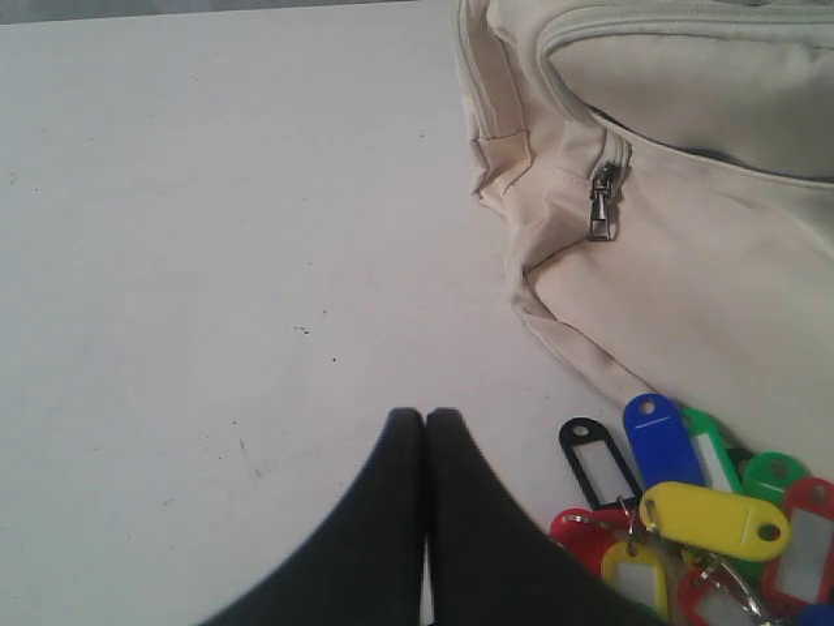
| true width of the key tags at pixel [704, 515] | 2.1 centimetres |
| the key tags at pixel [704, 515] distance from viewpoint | 22.0 centimetres |
